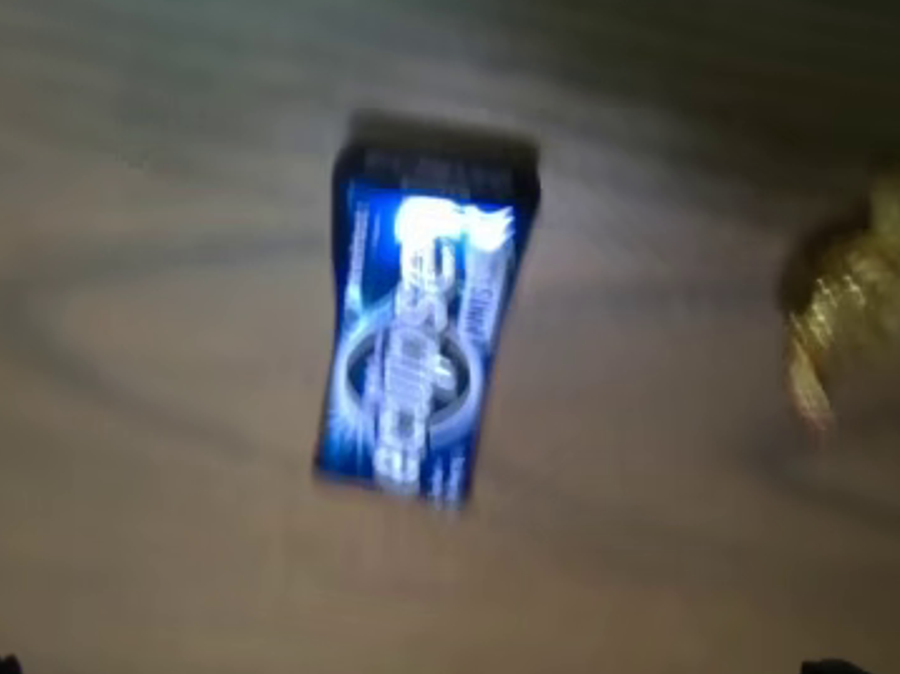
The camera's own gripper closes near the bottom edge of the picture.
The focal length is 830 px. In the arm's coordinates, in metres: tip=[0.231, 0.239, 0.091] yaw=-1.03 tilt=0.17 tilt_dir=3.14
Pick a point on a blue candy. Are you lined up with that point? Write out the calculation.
Blue candy: pixel (421, 325)
Spot straight below the gripper: (462, 317)
Error right in the image: about -0.008 m
Error up in the image: about -0.002 m
Image right, in the arm's axes = (cos(yaw), sin(yaw)) = (cos(-1.03), sin(-1.03)) = (0.515, -0.857)
Image up, in the arm's axes = (-sin(yaw), cos(yaw)) = (0.857, 0.515)
Move = error right * image right + error up * image up = -0.008 * (0.515, -0.857) + (-0.002) * (0.857, 0.515) = (-0.006, 0.006) m
New position = tip + move = (0.231, 0.239) + (-0.006, 0.006) = (0.225, 0.245) m
Length of the move = sqrt((-0.006)^2 + 0.006^2) = 0.008 m
Lined up (within 0.02 m)? 0.008 < 0.02, so yes
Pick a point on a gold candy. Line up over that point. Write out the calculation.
Gold candy: pixel (863, 298)
Spot straight below the gripper: (462, 317)
Error right in the image: about 0.083 m
Error up in the image: about 0.003 m
Image right, in the arm's axes = (cos(yaw), sin(yaw)) = (cos(-1.03), sin(-1.03)) = (0.515, -0.857)
Image up, in the arm's axes = (-sin(yaw), cos(yaw)) = (0.857, 0.515)
Move = error right * image right + error up * image up = 0.083 * (0.515, -0.857) + 0.003 * (0.857, 0.515) = (0.045, -0.070) m
New position = tip + move = (0.231, 0.239) + (0.045, -0.070) = (0.276, 0.169) m
Length of the move = sqrt(0.045^2 + (-0.070)^2) = 0.083 m
Lined up already (within 0.02 m)? 0.083 >= 0.02, so no
